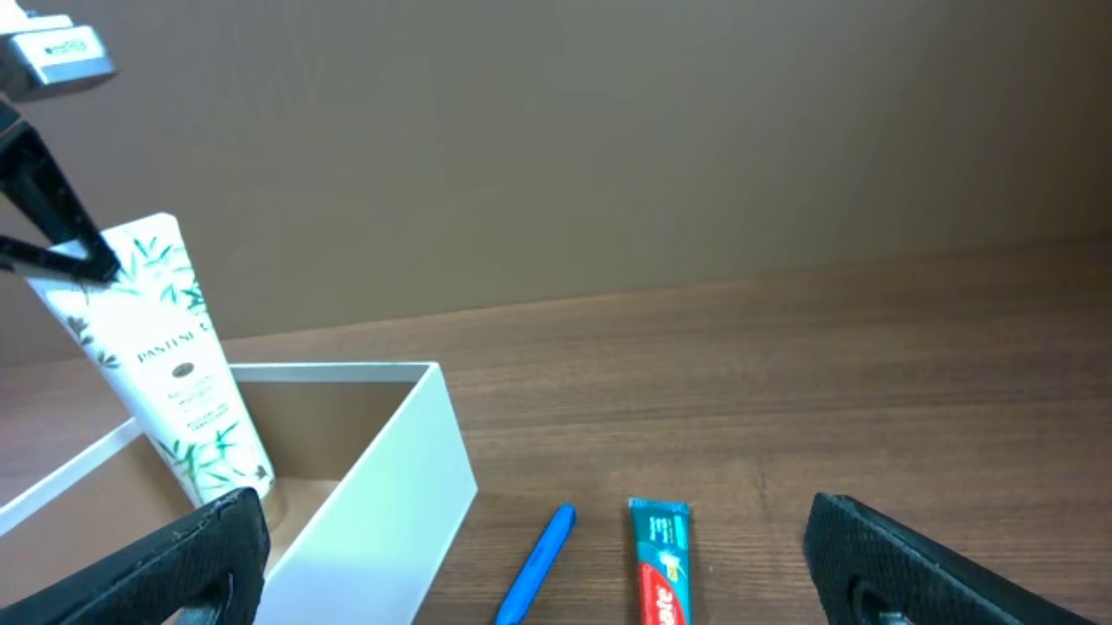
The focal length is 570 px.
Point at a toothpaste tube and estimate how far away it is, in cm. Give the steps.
Location: (662, 518)
Edges: (637, 562), (688, 561)
Size in the image = √((688 - 637)² + (562 - 561)²) = 51 px
Actual size ≈ 2.6 cm
Depth = focal length × actual size / size in the image = 570 × 2.6 / 51 = 29.1 cm
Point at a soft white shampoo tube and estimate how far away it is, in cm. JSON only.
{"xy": [136, 322], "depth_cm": 30.7}
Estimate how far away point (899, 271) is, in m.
0.553
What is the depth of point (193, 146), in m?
0.592
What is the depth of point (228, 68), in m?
0.549
